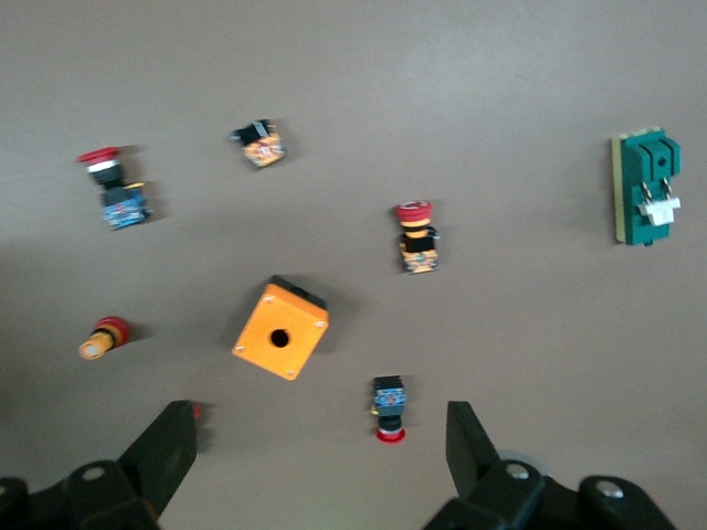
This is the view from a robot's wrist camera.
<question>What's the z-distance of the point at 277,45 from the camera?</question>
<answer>419 mm</answer>
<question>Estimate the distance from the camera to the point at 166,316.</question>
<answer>496 mm</answer>
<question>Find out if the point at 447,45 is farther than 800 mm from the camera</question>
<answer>no</answer>
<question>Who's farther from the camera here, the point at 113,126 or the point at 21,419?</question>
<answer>the point at 21,419</answer>
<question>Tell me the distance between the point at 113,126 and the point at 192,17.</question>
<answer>134 mm</answer>
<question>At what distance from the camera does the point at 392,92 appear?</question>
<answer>438 mm</answer>
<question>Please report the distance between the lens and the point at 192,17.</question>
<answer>407 mm</answer>
